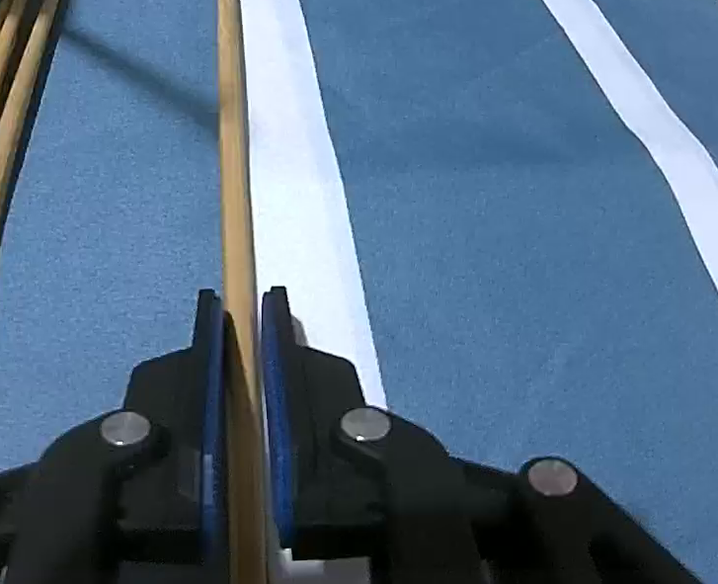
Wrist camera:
Which of the point at (306, 207) and the point at (372, 25) is at the front, depth-wise? The point at (306, 207)
Given 8 cm, is the point at (335, 35) nearer the camera than that? Reply YES or NO. NO
The point at (0, 251) closer than 22 cm to the lens? Reply YES or NO. YES
distance the point at (306, 207) and the point at (335, 35) Roughly 7.4 cm
Looking at this photo, what's the depth of the point at (261, 167)? Roughly 15.8 cm
